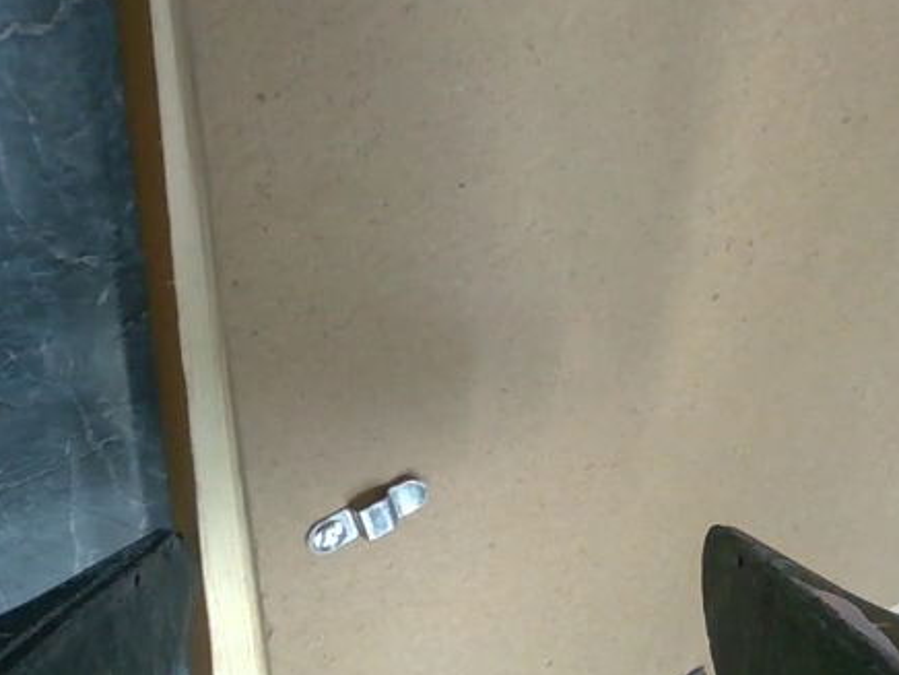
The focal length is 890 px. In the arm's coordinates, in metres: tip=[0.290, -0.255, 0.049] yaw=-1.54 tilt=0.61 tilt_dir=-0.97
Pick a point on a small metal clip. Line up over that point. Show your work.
Small metal clip: at (370, 521)
Spot straight below the gripper: (393, 499)
Gap right in the image ≈ -0.005 m
Gap up in the image ≈ -0.003 m
Image right, in the arm's axes = (cos(yaw), sin(yaw)) = (cos(-1.54), sin(-1.54)) = (0.031, -1.000)
Image up, in the arm's axes = (-sin(yaw), cos(yaw)) = (1.000, 0.031)
Move = gap right * image right + gap up * image up = -0.005 * (0.031, -1.000) + (-0.003) * (1.000, 0.031) = (-0.003, 0.005) m
Goal = tip + move = (0.290, -0.255) + (-0.003, 0.005) = (0.287, -0.250) m
Length of the move = sqrt((-0.003)^2 + 0.005^2) = 0.006 m
Lined up before moving (within 0.02 m)? 0.006 < 0.02, so yes
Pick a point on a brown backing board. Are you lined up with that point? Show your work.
Brown backing board: at (770, 240)
Spot straight below the gripper: (393, 499)
Gap right in the image ≈ 0.085 m
Gap up in the image ≈ 0.033 m
Image right, in the arm's axes = (cos(yaw), sin(yaw)) = (cos(-1.54), sin(-1.54)) = (0.031, -1.000)
Image up, in the arm's axes = (-sin(yaw), cos(yaw)) = (1.000, 0.031)
Move = gap right * image right + gap up * image up = 0.085 * (0.031, -1.000) + 0.033 * (1.000, 0.031) = (0.036, -0.084) m
Goal = tip + move = (0.290, -0.255) + (0.036, -0.084) = (0.326, -0.339) m
Length of the move = sqrt(0.036^2 + (-0.084)^2) = 0.091 m
Lined up (within 0.02 m)? 0.091 >= 0.02, so no
